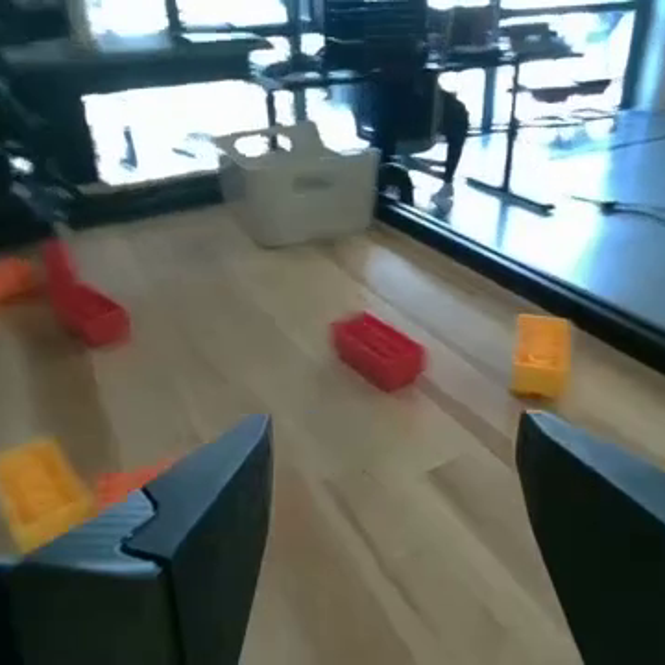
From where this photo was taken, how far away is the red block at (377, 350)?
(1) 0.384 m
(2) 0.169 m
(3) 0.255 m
(1) 0.384 m
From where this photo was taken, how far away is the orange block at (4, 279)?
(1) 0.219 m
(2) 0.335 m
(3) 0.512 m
(3) 0.512 m
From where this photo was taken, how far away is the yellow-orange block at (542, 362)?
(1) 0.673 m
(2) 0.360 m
(2) 0.360 m
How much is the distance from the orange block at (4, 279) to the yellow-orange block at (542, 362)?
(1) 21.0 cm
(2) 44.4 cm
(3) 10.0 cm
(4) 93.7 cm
(2) 44.4 cm
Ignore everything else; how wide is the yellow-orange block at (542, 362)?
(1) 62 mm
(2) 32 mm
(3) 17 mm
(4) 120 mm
(2) 32 mm
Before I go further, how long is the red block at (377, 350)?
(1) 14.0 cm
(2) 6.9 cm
(2) 6.9 cm
